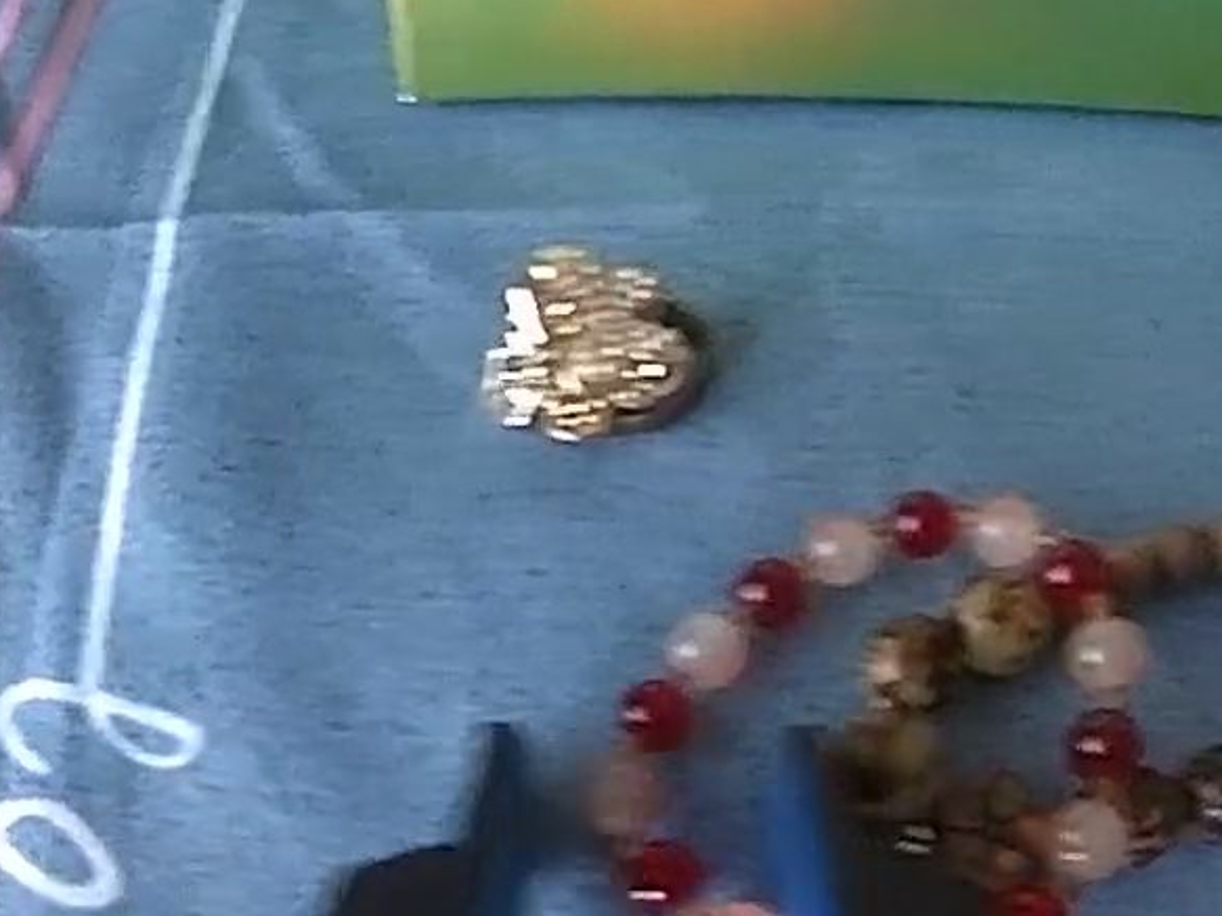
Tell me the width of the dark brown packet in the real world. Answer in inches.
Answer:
I don't see the dark brown packet anywhere in the frame.
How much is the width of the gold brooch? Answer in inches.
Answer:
1 inch
